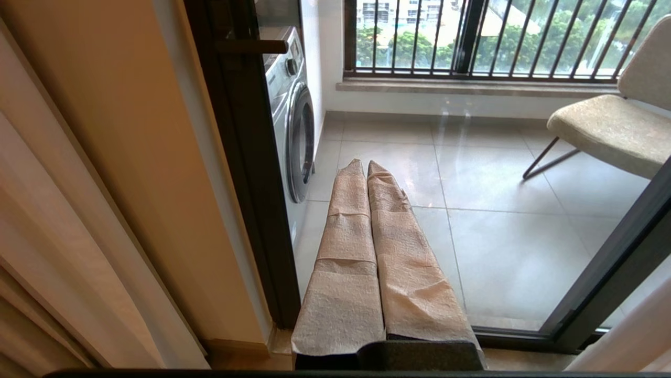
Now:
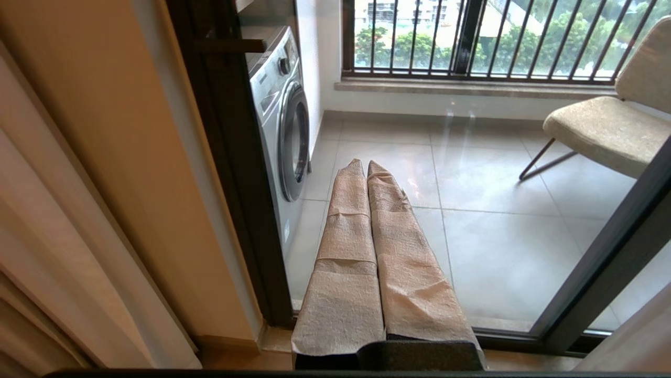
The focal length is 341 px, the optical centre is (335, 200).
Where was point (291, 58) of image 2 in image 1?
[297, 59]
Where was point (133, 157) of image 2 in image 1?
[147, 160]
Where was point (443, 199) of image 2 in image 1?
[448, 199]
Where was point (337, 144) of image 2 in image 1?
[340, 145]
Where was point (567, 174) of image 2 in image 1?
[571, 172]
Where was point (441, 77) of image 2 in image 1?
[442, 77]
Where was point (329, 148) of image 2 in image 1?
[332, 148]
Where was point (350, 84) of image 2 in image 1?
[352, 84]
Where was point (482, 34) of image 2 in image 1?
[482, 34]
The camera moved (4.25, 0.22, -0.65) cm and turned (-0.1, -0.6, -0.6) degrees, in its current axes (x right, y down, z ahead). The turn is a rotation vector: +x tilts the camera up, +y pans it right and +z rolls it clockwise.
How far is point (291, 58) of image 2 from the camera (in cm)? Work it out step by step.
Match in image 1: (297, 59)
Lens distortion: small
Without the rotation = (297, 59) rotated by (0.1, 0.6, 0.6) degrees = (302, 58)
Disparity in x = 302 - 291 = 11 px
Pixels from centre = 302 - 335 = -33 px
Depth = (focal length * move right - pixels from centre * move ahead) / disparity = (341 * 4.25 - (-33) * (-0.65)) / 11 = (1449.25 - 21.45) / 11 = 1427.8 / 11 = 129.8 cm
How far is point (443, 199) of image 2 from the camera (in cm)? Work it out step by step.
Match in image 1: (448, 199)
Lens distortion: small
Without the rotation = (448, 199) rotated by (0.1, 0.6, 0.6) degrees = (452, 200)
Disparity in x = 452 - 443 = 9 px, too small to triangulate
Estimated depth: about 175.2 cm
